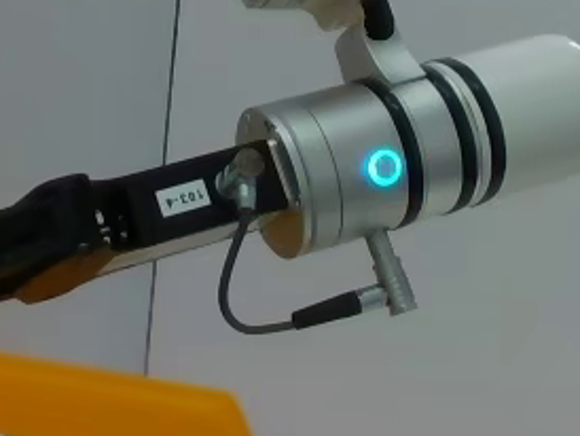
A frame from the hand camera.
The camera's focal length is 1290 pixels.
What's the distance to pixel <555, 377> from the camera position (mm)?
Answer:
Estimated at 870 millimetres.
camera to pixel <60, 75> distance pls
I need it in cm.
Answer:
Close to 80.1 centimetres.
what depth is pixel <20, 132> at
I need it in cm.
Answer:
Roughly 76.6 centimetres.
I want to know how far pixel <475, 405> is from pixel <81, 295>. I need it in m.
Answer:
It's about 0.272 metres.
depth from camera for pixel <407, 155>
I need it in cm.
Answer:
Maybe 49.7 centimetres.
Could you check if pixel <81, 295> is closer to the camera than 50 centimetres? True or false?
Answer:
False
